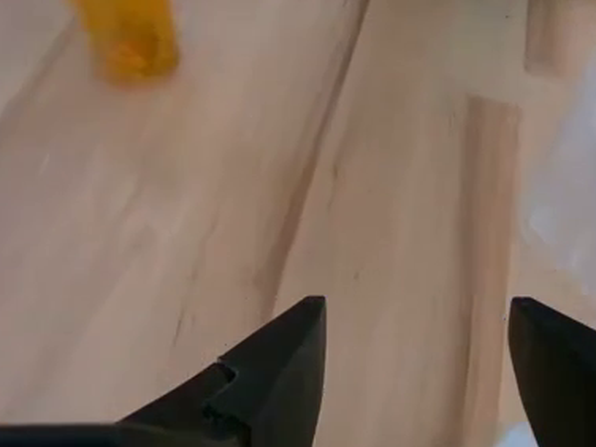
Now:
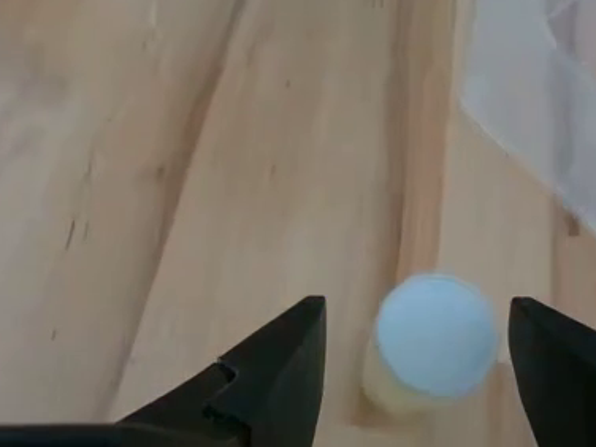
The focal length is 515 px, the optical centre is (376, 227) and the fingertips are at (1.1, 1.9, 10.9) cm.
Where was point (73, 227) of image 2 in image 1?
[181, 323]
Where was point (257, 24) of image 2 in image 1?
[343, 135]
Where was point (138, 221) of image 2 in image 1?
[239, 321]
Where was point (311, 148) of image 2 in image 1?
[391, 257]
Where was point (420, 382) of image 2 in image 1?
out of view
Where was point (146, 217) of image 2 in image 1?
[246, 318]
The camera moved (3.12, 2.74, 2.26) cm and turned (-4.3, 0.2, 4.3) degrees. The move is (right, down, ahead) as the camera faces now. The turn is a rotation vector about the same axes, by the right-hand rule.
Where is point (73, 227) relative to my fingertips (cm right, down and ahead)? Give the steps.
Match in image 1: (181, 323)
Lens distortion: small
Without the rotation = (181, 323) rotated by (4.3, -0.2, -4.3) degrees = (188, 298)
Disparity in x = 188 - 73 = 115 px
Pixels from centre = 188 - 376 = -188 px
Depth = (focal length · move right - pixels from centre · move ahead) / disparity = (515 · 3.12 - (-188) · 2.26) / 115 = (1606.8 - (-424.88)) / 115 = 2031.68 / 115 = 17.7 cm
Right of the camera = (x - centre x) · depth / focal length = (73 - 376) · 17.7 / 515 = -10.4 cm
Down from the camera = (y - centre y) · depth / focal length = (227 - 227) · 17.7 / 515 = 0.0 cm
From the fingertips = (right, down, depth) - fingertips = (-10.4, 0.0, 17.7) - (1.1, 1.9, 10.9) = (-11.5, -1.9, 6.8) cm
Would closing now pinch that exact spot? no
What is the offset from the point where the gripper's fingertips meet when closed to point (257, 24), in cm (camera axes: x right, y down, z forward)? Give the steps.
Match in image 1: (343, 135)
Lens distortion: small
Without the rotation = (343, 135) rotated by (4.3, -0.2, -4.3) degrees = (332, 97)
Disparity in x = 332 - 257 = 75 px
Pixels from centre = 332 - 376 = -44 px
Depth = (focal length · move right - pixels from centre · move ahead) / disparity = (515 · 3.12 - (-44) · 2.26) / 75 = (1606.8 - (-99.44)) / 75 = 1706.24 / 75 = 22.7 cm
Right of the camera = (x - centre x) · depth / focal length = (257 - 376) · 22.7 / 515 = -5.2 cm
Down from the camera = (y - centre y) · depth / focal length = (24 - 227) · 22.7 / 515 = -8.9 cm
From the fingertips = (right, down, depth) - fingertips = (-5.2, -8.9, 22.7) - (1.1, 1.9, 10.9) = (-6.3, -10.8, 11.8) cm
Would closing now pinch that exact spot? no
